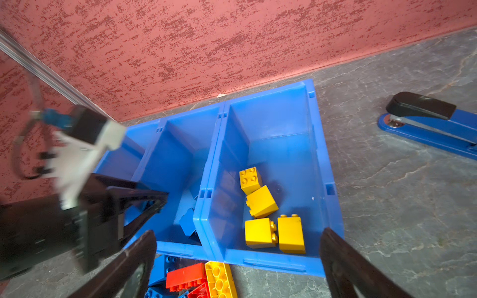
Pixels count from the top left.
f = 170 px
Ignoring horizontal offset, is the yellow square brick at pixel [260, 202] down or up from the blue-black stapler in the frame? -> down
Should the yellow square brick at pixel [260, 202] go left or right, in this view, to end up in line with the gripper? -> left
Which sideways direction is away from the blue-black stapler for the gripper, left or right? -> left
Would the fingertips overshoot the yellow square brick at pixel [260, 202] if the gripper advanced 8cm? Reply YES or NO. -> NO
